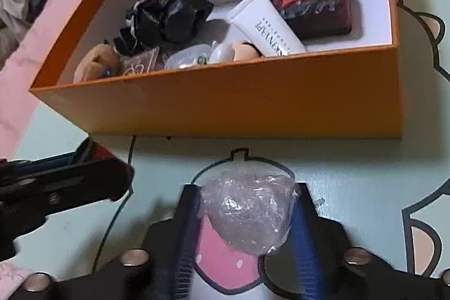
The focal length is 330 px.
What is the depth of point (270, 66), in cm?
12.2
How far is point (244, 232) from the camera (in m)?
0.114
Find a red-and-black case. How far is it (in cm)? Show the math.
Position in the image: (312, 0)
Endpoints: (277, 11), (350, 2)
Span in pixels = sqrt((350 - 277)^2 + (11 - 2)^2) = 74 px
Real span: about 4.4 cm
Depth = focal length * real span / span in pixels = 330 * 4.4 / 74 = 19.6 cm
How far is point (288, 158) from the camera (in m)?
0.164
